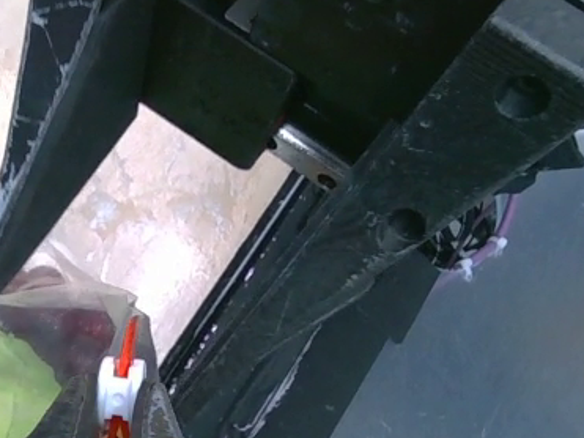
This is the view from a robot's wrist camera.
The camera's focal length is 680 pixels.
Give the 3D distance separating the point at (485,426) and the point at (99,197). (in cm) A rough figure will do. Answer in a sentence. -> The estimated distance from the point at (99,197) to the point at (485,426) is 33 cm.
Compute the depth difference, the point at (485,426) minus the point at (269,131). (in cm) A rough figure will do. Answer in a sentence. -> The front-to-back separation from the point at (269,131) back to the point at (485,426) is 36 cm.
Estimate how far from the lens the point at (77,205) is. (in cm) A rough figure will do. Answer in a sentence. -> The photo places the point at (77,205) at a depth of 39 cm.
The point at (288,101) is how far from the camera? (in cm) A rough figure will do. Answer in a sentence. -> The camera is separated from the point at (288,101) by 16 cm.
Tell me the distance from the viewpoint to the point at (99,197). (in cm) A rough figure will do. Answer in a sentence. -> The point at (99,197) sits 40 cm from the camera.
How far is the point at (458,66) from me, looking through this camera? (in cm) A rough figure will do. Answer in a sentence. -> The z-distance from the camera to the point at (458,66) is 12 cm.
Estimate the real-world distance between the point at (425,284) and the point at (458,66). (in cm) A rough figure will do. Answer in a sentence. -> The vector from the point at (425,284) to the point at (458,66) has a length of 41 cm.
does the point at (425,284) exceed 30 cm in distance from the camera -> Yes
